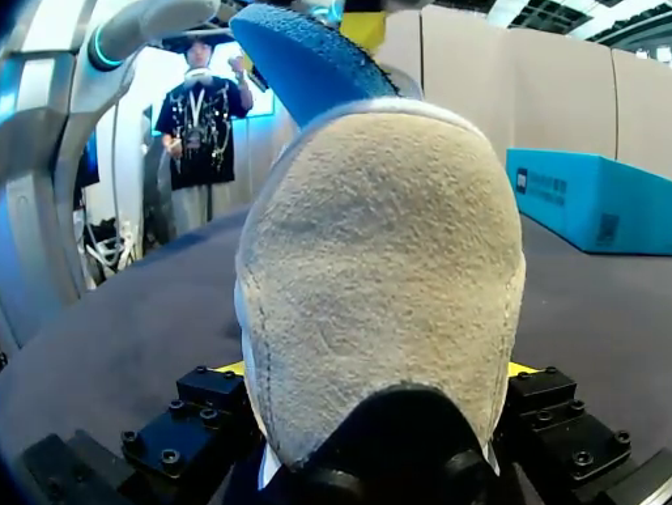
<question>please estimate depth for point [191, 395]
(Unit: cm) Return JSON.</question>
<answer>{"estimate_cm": 7.0}</answer>
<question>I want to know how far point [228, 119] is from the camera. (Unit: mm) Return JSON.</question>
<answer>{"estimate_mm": 1294}</answer>
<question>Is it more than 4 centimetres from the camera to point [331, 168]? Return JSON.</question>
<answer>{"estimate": true}</answer>
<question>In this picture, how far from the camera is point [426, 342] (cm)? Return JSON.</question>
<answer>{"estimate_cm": 5.2}</answer>
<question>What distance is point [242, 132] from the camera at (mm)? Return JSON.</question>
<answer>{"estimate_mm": 1846}</answer>
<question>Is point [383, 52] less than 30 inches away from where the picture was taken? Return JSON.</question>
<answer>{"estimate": false}</answer>
